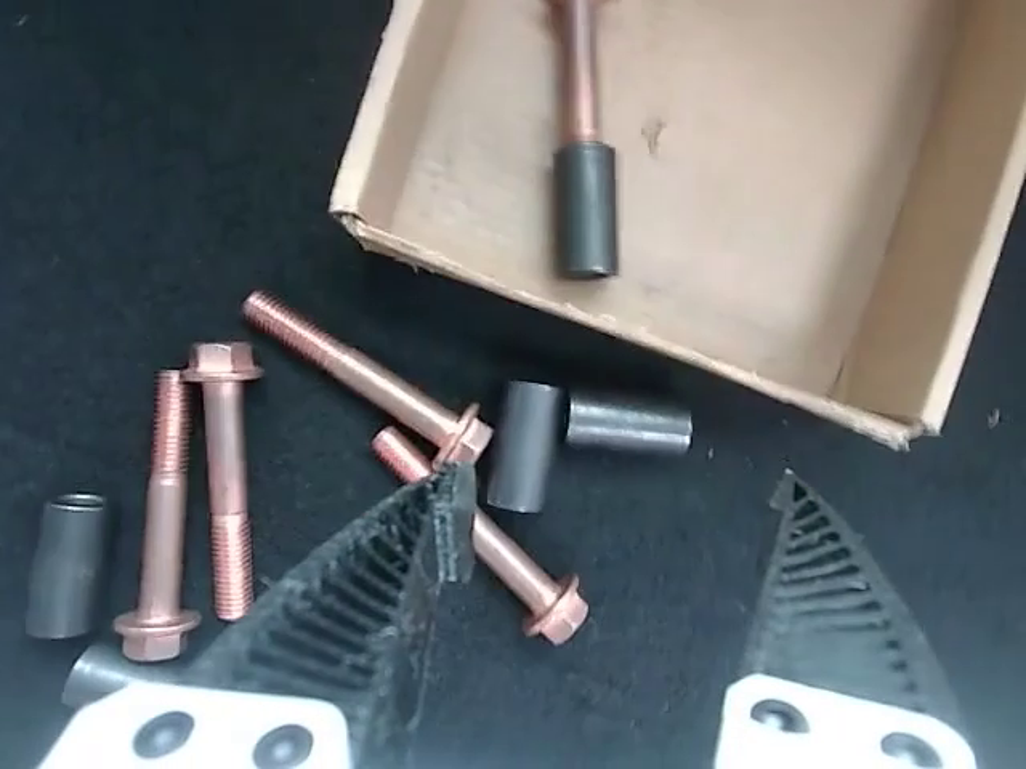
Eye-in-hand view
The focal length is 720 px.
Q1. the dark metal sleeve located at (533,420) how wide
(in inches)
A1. 0.6

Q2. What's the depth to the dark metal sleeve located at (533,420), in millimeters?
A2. 192

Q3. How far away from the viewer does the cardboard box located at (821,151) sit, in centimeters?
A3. 21.0

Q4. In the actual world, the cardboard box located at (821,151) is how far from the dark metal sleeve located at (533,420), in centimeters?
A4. 11.5

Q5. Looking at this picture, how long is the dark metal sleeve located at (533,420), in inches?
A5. 1.4

